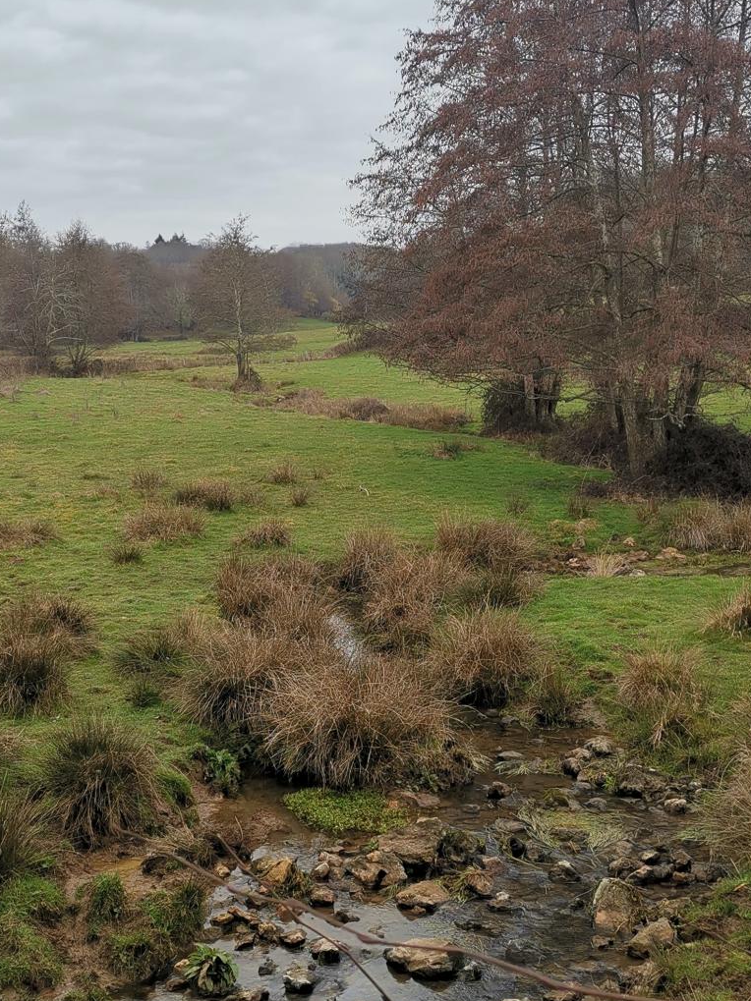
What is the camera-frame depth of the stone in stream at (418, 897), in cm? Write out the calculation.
Edge pixels: (394, 902), (450, 894)
True size parallel to the image plane ≈ 36.7 cm
Size in the image = √((450 - 394)² + (902 - 894)²) = 57 px
Focal length ≈ 1070 px
Depth = focal length · true size / size in the image = 1070 · 36.7 / 57 = 688.9 cm
